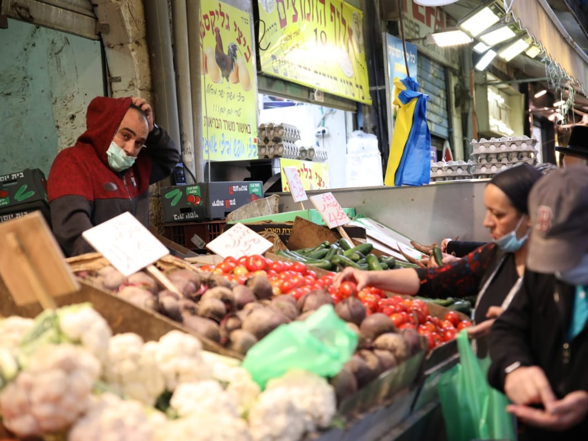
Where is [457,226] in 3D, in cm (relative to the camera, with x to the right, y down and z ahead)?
(153, 6, 623)

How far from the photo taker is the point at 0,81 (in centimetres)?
640

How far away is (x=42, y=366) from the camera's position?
4.63 ft

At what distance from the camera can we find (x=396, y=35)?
12.1m

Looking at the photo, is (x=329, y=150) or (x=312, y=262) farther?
(x=329, y=150)

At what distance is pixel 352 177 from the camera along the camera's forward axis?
435 inches

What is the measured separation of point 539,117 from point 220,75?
16495mm

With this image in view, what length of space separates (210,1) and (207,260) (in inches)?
150

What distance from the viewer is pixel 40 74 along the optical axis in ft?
20.3

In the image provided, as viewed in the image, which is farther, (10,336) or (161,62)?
(161,62)

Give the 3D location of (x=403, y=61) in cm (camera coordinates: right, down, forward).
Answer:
(201, -291, 1219)

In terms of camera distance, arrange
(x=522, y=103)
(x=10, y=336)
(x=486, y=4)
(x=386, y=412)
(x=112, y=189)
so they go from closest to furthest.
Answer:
(x=10, y=336) → (x=386, y=412) → (x=112, y=189) → (x=486, y=4) → (x=522, y=103)

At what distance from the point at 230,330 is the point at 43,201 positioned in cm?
274

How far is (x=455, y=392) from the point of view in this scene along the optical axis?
2.42 metres

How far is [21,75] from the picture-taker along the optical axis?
627 cm

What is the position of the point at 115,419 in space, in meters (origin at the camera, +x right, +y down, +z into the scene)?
(-0.38, 0.42, 1.43)

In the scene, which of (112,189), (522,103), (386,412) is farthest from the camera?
(522,103)

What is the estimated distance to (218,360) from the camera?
192 cm

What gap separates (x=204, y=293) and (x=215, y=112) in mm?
4697

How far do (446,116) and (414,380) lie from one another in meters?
13.0

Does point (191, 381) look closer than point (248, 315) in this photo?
Yes

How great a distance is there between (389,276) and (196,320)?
1293 millimetres

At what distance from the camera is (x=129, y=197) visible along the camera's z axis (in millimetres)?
4142
